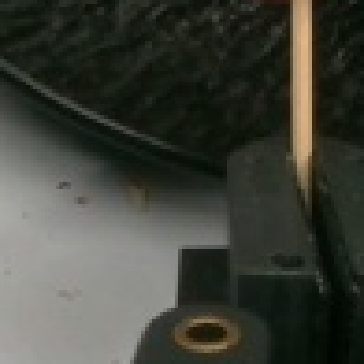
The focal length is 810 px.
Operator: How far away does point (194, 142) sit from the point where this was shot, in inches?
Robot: 5.4 in.
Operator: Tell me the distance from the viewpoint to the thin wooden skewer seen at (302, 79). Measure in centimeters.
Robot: The thin wooden skewer seen at (302, 79) sits about 9.8 cm away.
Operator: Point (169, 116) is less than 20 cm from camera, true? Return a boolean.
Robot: True
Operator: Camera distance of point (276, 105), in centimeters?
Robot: Roughly 15.5 cm from the viewpoint.
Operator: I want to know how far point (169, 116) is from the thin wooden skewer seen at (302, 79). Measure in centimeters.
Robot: 4.7 cm
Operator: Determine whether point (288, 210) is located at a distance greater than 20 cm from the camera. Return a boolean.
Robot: False
